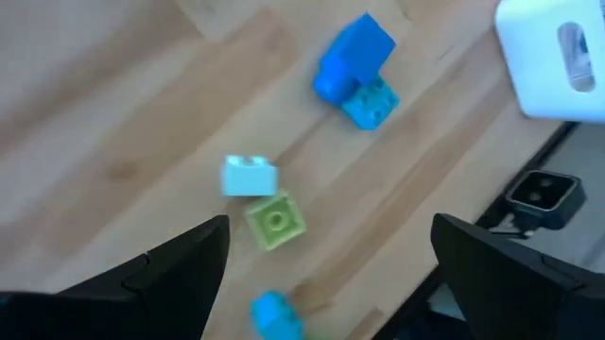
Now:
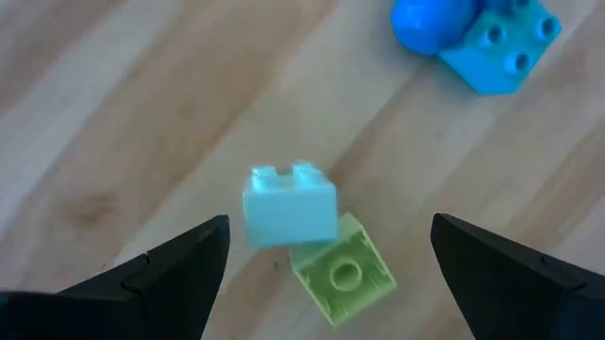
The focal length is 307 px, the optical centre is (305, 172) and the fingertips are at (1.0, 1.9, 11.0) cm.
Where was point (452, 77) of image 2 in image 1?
[347, 117]
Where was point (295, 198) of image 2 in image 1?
[254, 170]
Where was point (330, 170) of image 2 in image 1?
[274, 162]
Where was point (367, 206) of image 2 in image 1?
[294, 186]
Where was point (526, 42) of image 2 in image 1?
[380, 105]
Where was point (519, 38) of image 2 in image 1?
[376, 103]
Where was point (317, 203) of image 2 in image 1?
[266, 174]
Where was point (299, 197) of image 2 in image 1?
[256, 170]
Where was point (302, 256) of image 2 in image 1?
[253, 206]
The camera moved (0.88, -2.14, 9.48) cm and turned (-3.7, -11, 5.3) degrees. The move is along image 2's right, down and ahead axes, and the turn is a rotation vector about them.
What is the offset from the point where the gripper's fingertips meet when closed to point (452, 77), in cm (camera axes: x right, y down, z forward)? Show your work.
In image 1: (347, 117)
Lens distortion: small
Without the rotation = (347, 117) rotated by (3.7, 11, -5.3) degrees = (404, 87)
Disparity in x = 404 - 452 = -48 px
Pixels from centre = 404 - 305 = 99 px
Depth = (focal length · move right - pixels from centre · move ahead) / disparity = (307 · 0.88 - 99 · 9.48) / (-48) = (270.16 - 938.52) / (-48) = -668.36 / (-48) = 13.9 cm
Right of the camera = (x - centre x) · depth / focal length = (452 - 305) · 13.9 / 307 = 6.7 cm
Down from the camera = (y - centre y) · depth / focal length = (77 - 172) · 13.9 / 307 = -4.3 cm
Offset = (right, down, depth) - fingertips = (6.7, -4.3, 13.9) - (1.0, 1.9, 11.0) = (5.7, -6.2, 2.9) cm
Is that point where the fingertips would close? no
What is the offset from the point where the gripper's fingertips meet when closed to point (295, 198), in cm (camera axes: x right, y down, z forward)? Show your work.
In image 1: (254, 170)
Lens distortion: small
Without the rotation = (254, 170) rotated by (3.7, 11, -5.3) degrees = (312, 152)
Disparity in y = 152 - 198 = -46 px
Pixels from centre = 152 - 172 = -20 px
Depth = (focal length · move down - pixels from centre · move ahead) / disparity = (307 · (-2.14) - (-20) · 9.48) / (-46) = (-656.98 - (-189.6)) / (-46) = -467.38 / (-46) = 10.2 cm
Right of the camera = (x - centre x) · depth / focal length = (295 - 305) · 10.2 / 307 = -0.3 cm
Down from the camera = (y - centre y) · depth / focal length = (198 - 172) · 10.2 / 307 = 0.9 cm
Offset = (right, down, depth) - fingertips = (-0.3, 0.9, 10.2) - (1.0, 1.9, 11.0) = (-1.3, -1.0, -0.8) cm
Is that point where the fingertips would close? maybe
